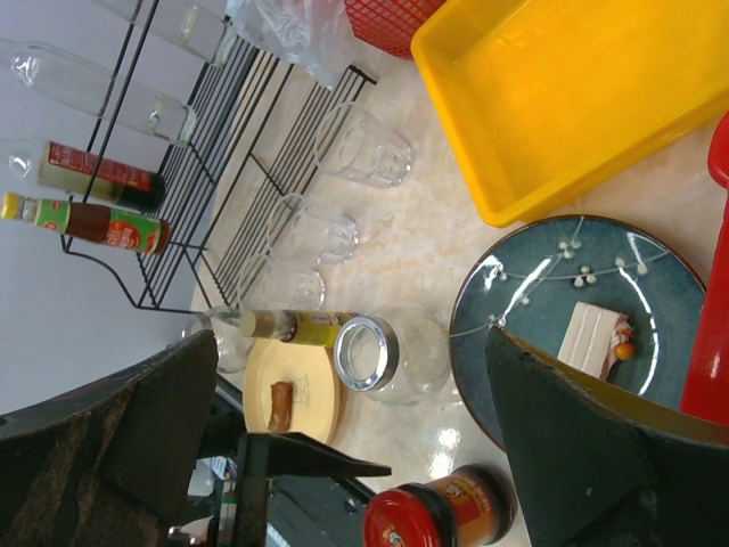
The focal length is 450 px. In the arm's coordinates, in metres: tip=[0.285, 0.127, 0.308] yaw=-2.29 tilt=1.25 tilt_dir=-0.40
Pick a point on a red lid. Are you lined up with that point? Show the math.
Red lid: at (399, 521)
Where the gripper would land, going straight down: (604, 368)
Error right in the picture ≈ -0.114 m
Error up in the picture ≈ -0.109 m
Picture right, in the arm's axes = (cos(yaw), sin(yaw)) = (cos(-2.29), sin(-2.29)) = (-0.659, -0.752)
Picture up, in the arm's axes = (-sin(yaw), cos(yaw)) = (0.752, -0.659)
Move = error right * picture right + error up * picture up = -0.114 * (-0.659, -0.752) + (-0.109) * (0.752, -0.659) = (-0.007, 0.158) m
Goal = tip + move = (0.285, 0.127) + (-0.007, 0.158) = (0.278, 0.285) m
Distance to move = sqrt((-0.007)^2 + 0.158^2) = 0.158 m
Lined up (within 0.02 m)? 0.158 >= 0.02, so no
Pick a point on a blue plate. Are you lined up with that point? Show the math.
Blue plate: at (525, 285)
Where the gripper would land, going straight down: (604, 368)
Error right in the picture ≈ -0.054 m
Error up in the picture ≈ 0.076 m
Picture right, in the arm's axes = (cos(yaw), sin(yaw)) = (cos(-2.29), sin(-2.29)) = (-0.659, -0.752)
Picture up, in the arm's axes = (-sin(yaw), cos(yaw)) = (0.752, -0.659)
Move = error right * picture right + error up * picture up = -0.054 * (-0.659, -0.752) + 0.076 * (0.752, -0.659) = (0.093, -0.009) m
Goal = tip + move = (0.285, 0.127) + (0.093, -0.009) = (0.378, 0.118) m
Distance to move = sqrt(0.093^2 + (-0.009)^2) = 0.093 m
Lined up (within 0.02 m)? 0.093 >= 0.02, so no
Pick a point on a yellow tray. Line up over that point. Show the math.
Yellow tray: at (555, 91)
Where the gripper would land, going straight down: (604, 368)
Error right in the picture ≈ -0.008 m
Error up in the picture ≈ 0.257 m
Picture right, in the arm's axes = (cos(yaw), sin(yaw)) = (cos(-2.29), sin(-2.29)) = (-0.659, -0.752)
Picture up, in the arm's axes = (-sin(yaw), cos(yaw)) = (0.752, -0.659)
Move = error right * picture right + error up * picture up = -0.008 * (-0.659, -0.752) + 0.257 * (0.752, -0.659) = (0.199, -0.163) m
Goal = tip + move = (0.285, 0.127) + (0.199, -0.163) = (0.484, -0.036) m
Distance to move = sqrt(0.199^2 + (-0.163)^2) = 0.257 m
Lined up already (within 0.02 m)? 0.257 >= 0.02, so no
